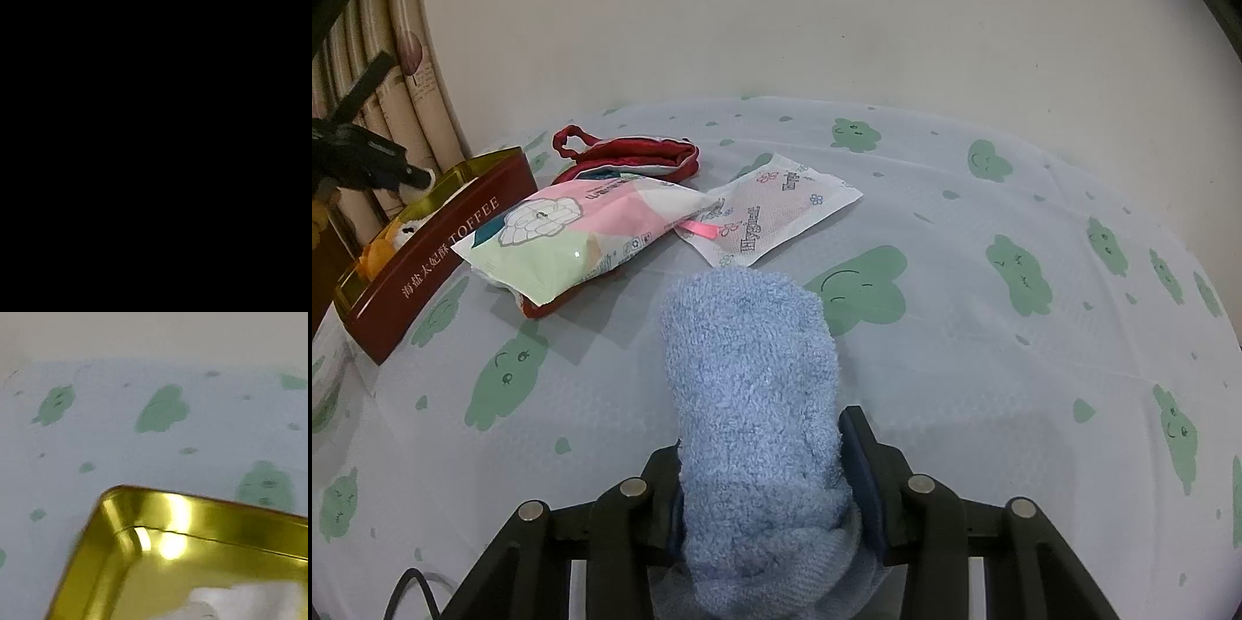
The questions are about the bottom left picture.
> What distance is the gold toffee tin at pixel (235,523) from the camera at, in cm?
Around 18.3 cm.
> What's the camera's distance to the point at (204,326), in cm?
It's 32.5 cm away.
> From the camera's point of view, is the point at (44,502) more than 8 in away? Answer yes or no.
yes
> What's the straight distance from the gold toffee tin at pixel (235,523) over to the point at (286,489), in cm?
They're about 7.4 cm apart.
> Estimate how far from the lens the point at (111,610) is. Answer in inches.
The point at (111,610) sits about 7.3 in away.
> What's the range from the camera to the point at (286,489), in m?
Depth: 0.231 m.
